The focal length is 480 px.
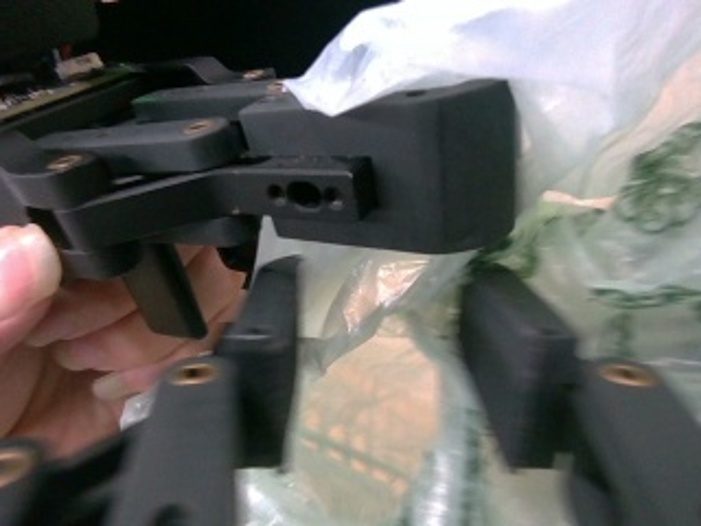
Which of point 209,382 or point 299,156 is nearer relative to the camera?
point 209,382

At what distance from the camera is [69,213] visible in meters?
0.08

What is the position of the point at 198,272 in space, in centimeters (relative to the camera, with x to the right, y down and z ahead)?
(-4.6, 0.3, 14.1)

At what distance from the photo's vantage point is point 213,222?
0.09m

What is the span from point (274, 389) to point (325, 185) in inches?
1.39

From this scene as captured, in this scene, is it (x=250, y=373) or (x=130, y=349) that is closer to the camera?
(x=250, y=373)

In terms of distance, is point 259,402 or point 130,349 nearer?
point 259,402

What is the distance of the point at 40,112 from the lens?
10.0 cm

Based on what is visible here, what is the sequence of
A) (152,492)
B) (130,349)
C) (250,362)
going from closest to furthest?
(152,492) < (250,362) < (130,349)

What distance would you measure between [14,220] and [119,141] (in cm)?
3.0

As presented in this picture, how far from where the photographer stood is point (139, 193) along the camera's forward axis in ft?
0.28

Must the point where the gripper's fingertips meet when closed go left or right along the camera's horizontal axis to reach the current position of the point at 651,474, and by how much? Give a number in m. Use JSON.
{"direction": "right", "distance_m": 0.025}

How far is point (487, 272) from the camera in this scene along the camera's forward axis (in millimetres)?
89

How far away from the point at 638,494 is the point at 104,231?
0.09 metres

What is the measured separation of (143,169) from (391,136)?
4.7 cm

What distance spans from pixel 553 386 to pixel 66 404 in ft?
0.49

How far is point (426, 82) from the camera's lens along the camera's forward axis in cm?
8.2

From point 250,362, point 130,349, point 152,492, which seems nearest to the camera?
point 152,492

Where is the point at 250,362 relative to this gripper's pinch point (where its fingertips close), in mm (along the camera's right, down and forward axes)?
(-21, 9, -40)

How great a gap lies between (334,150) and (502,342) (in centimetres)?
4.4

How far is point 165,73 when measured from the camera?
12.4cm

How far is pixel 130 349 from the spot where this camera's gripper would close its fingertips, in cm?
7.6

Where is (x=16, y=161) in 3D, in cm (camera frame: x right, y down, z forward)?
(-6.2, -1.9, 8.6)

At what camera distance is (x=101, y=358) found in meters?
0.14

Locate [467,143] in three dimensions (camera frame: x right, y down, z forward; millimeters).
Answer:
(20, -20, 82)

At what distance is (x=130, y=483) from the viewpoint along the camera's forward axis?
5.1 cm
